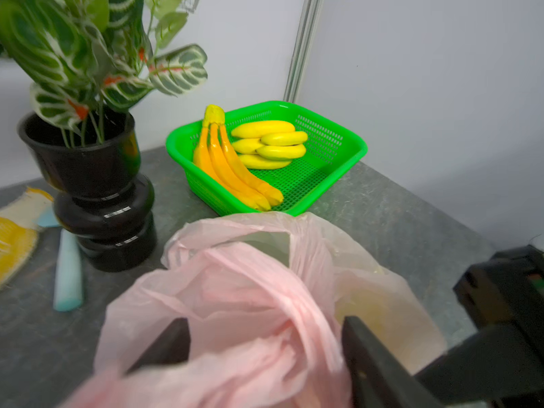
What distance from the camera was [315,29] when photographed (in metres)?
0.68

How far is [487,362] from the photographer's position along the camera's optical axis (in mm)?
84

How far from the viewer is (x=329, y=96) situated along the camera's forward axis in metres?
0.72

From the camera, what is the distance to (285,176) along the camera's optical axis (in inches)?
20.86

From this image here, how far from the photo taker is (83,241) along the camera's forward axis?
266 millimetres

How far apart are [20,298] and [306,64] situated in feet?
2.69

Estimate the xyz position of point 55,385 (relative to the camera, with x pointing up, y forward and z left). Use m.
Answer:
(-0.164, 0.213, 0.210)

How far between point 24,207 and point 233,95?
1.641 feet

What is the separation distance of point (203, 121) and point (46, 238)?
0.29 meters

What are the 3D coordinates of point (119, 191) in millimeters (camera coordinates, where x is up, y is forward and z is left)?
(13, 240, 166)

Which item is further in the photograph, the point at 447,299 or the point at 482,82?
the point at 482,82

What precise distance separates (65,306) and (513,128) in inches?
31.57

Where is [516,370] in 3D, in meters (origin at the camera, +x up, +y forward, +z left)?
(-0.052, 0.081, -0.081)

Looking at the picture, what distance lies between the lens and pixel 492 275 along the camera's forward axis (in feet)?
0.32

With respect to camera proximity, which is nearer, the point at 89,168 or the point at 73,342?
the point at 89,168

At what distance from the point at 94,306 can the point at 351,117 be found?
717 mm

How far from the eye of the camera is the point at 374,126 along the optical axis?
662 mm

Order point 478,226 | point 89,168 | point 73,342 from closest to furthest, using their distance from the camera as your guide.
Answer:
point 89,168
point 73,342
point 478,226

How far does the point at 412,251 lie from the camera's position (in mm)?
448

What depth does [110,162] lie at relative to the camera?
21.0cm

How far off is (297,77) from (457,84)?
42.6 centimetres

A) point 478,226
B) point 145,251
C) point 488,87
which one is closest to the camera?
point 145,251

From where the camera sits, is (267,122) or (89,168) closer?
(89,168)
